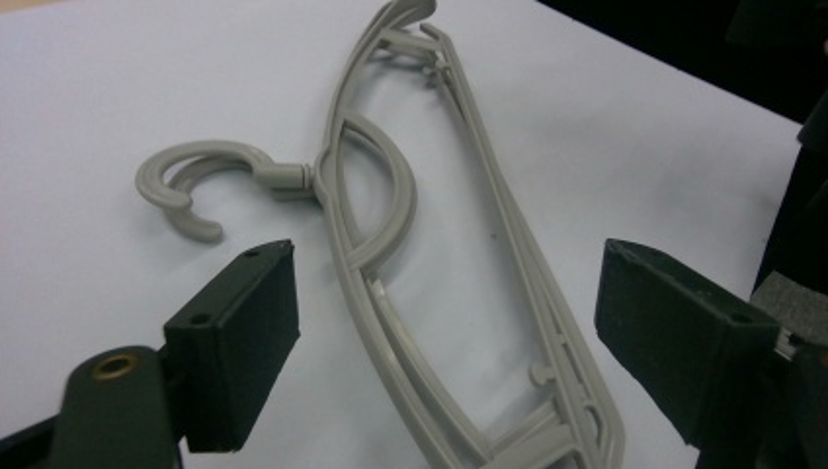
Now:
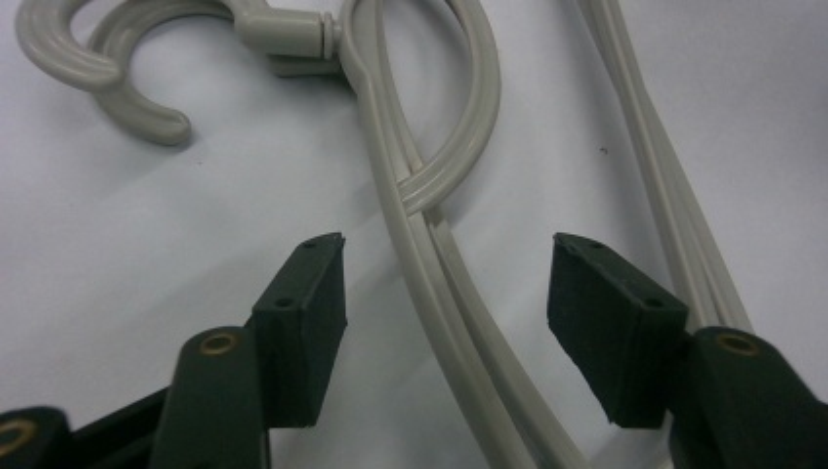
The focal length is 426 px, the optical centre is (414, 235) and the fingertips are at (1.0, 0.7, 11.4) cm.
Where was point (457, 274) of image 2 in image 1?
[386, 310]
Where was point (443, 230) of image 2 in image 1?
[377, 285]
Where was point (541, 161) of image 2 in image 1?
[449, 244]
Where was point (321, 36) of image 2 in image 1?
[302, 176]
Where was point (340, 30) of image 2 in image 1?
[314, 172]
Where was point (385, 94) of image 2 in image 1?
[339, 205]
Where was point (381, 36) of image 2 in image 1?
[340, 173]
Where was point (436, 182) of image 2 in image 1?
[370, 250]
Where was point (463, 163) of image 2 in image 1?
[390, 236]
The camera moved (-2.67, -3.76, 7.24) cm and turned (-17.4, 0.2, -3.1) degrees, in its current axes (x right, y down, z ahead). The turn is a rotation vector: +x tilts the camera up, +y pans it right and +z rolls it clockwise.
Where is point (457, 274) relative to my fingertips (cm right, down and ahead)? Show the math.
Match in image 1: (386, 310)
Lens distortion: small
With the camera's turn undone = (386, 310) rotated by (17.4, -0.2, 3.1) degrees = (384, 178)
Shift in y = 178 - 274 = -96 px
Pixels from centre = 178 - 235 = -57 px
Depth = (focal length * move down - pixels from centre * move ahead) / shift = (426 * (-3.76) - (-57) * 7.24) / (-96) = (-1601.76 - (-412.68)) / (-96) = -1189.08 / (-96) = 12.4 cm
Right of the camera = (x - centre x) * depth / focal length = (457 - 414) * 12.4 / 426 = 1.3 cm
Down from the camera = (y - centre y) * depth / focal length = (274 - 235) * 12.4 / 426 = 1.1 cm
Offset = (right, down, depth) - fingertips = (1.3, 1.1, 12.4) - (1.0, 0.7, 11.4) = (0.3, 0.4, 1.0) cm
Between the fingers? maybe
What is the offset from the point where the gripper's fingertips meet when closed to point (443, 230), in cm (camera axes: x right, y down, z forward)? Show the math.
Match in image 1: (377, 285)
Lens distortion: small
With the camera's turn undone = (377, 285) rotated by (17.4, -0.2, 3.1) degrees = (376, 152)
Shift in y = 152 - 230 = -78 px
Pixels from centre = 152 - 235 = -83 px
Depth = (focal length * move down - pixels from centre * move ahead) / shift = (426 * (-3.76) - (-83) * 7.24) / (-78) = (-1601.76 - (-600.92)) / (-78) = -1000.84 / (-78) = 12.8 cm
Right of the camera = (x - centre x) * depth / focal length = (443 - 414) * 12.8 / 426 = 0.9 cm
Down from the camera = (y - centre y) * depth / focal length = (230 - 235) * 12.8 / 426 = -0.2 cm
Offset = (right, down, depth) - fingertips = (0.9, -0.2, 12.8) - (1.0, 0.7, 11.4) = (-0.1, -0.9, 1.4) cm
Between the fingers? no
